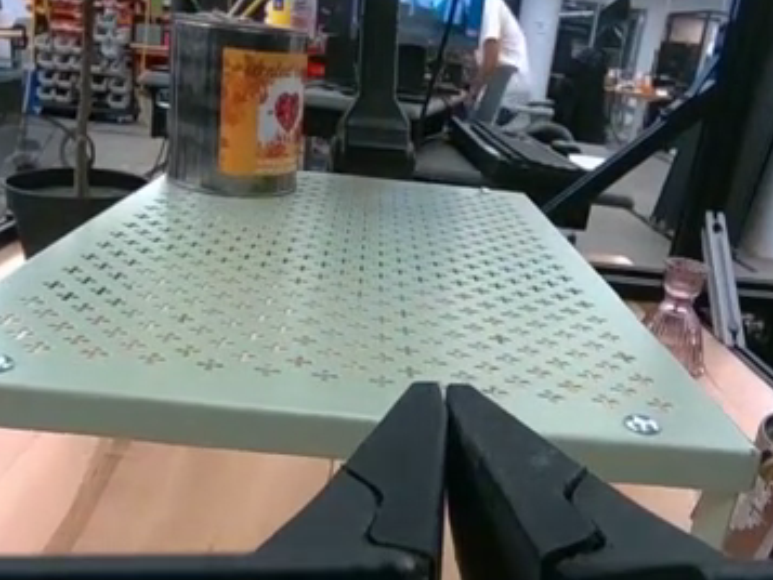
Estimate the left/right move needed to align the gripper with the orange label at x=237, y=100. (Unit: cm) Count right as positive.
-9.0

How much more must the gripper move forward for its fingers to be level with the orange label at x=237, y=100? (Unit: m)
0.293

